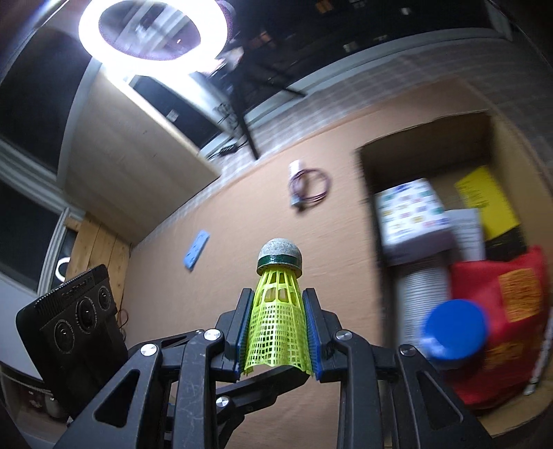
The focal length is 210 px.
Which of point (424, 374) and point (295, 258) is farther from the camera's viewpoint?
point (295, 258)

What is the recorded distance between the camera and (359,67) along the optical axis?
1.075 ft

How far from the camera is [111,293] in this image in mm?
121

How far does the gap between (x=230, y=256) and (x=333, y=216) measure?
0.18 m

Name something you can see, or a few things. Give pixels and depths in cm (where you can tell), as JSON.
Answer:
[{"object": "white printed carton", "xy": [411, 214], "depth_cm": 14.4}, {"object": "yellow card", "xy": [484, 197]}, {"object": "open cardboard box", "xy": [429, 137], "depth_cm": 15.0}, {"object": "red bag", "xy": [500, 317]}, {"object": "yellow mesh shuttlecock", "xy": [278, 317]}]

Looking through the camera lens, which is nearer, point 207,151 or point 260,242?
point 260,242

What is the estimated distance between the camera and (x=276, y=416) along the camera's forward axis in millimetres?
191

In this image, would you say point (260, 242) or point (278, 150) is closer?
point (260, 242)

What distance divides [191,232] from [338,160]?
0.34 m

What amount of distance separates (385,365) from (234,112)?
42.6 cm

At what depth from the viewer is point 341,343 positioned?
0.235ft

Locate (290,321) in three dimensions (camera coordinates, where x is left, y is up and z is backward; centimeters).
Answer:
(-0.6, -3.5, -8.8)

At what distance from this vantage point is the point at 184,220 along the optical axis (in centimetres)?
50.2

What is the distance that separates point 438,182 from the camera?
0.17 metres

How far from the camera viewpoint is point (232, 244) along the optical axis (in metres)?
0.35

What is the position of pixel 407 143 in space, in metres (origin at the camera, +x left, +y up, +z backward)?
(-0.126, 0.094, -0.163)

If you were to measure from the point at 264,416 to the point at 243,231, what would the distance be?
277 mm

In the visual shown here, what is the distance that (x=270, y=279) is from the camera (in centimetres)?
11.0
